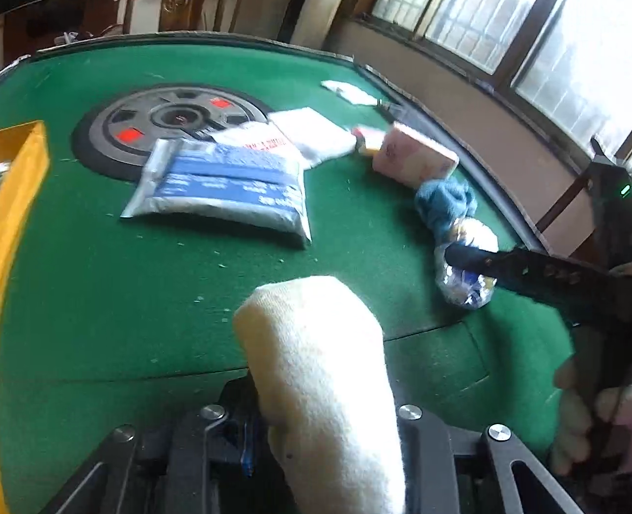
Depth to the spot at (541, 169), please. Measure in meters. Answer in a sentence.
The depth is 0.862 metres.
Could you estimate how far the spot at (460, 416) is from the camera? Measure in meters. Tell me briefly.
Looks like 0.163 metres.
Tell me the distance between the spot at (293, 475) and the spot at (377, 284). Measure in meters. Tell me briefly.
Just about 0.160 metres.
Is the camera more than 0.04 metres away from the spot at (334, 372)?
Yes.
Given the spot at (293, 475) and the spot at (225, 218), return the one farther from the camera. Answer in a sentence.
The spot at (225, 218) is further away.
What is the distance between the camera and the spot at (312, 118)? Measure in meters. Tell me briefly.
0.317 metres from the camera.
Estimate the distance from the camera to the spot at (377, 284). Measure in meters. Tell me briefly.
0.210 metres, roughly.
Checking: how far is the spot at (460, 416) from the spot at (334, 372)? Measure in meters. Tell me briefly.
Around 0.146 metres, point to point.
